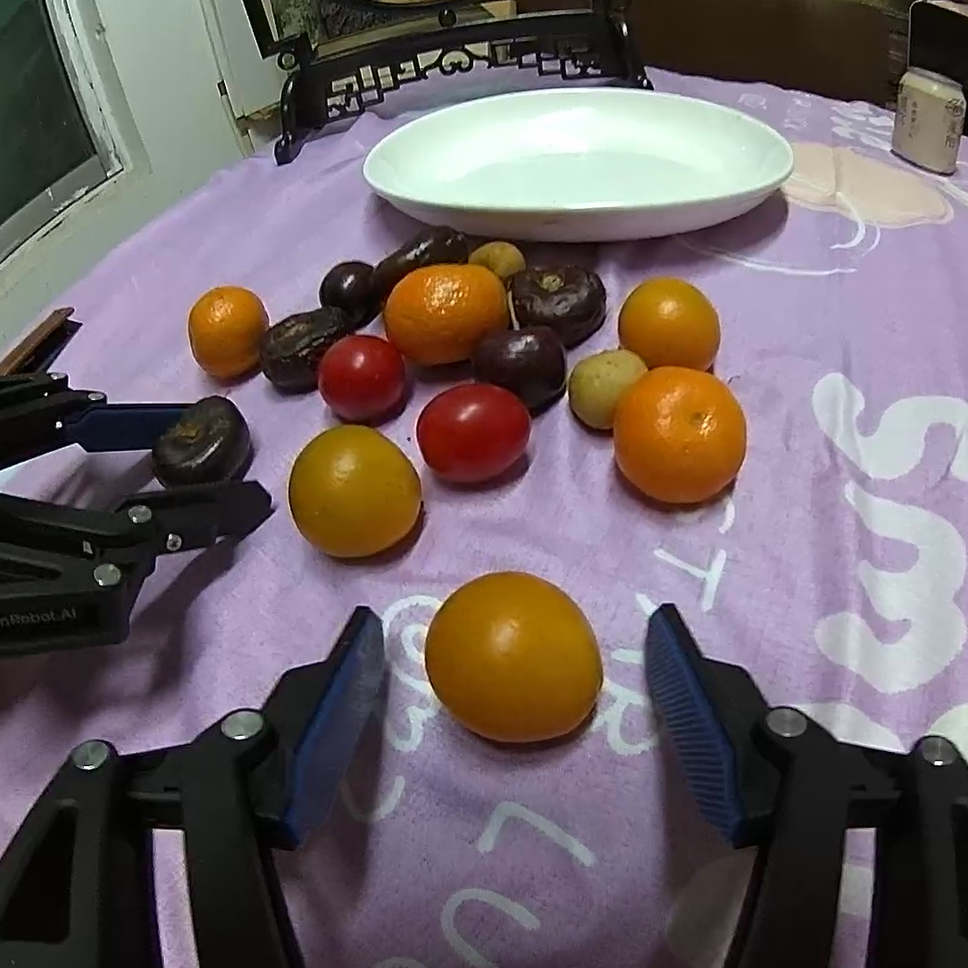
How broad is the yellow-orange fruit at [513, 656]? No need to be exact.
4cm
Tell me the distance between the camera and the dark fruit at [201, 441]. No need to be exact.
17cm
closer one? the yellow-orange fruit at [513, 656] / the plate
The yellow-orange fruit
